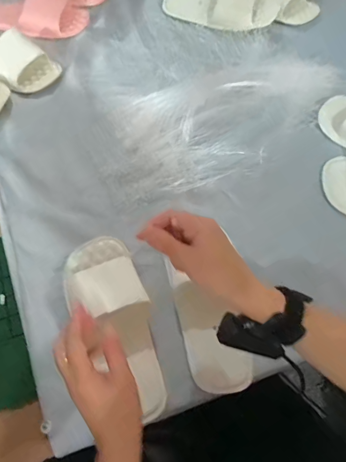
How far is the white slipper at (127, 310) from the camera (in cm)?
46.2
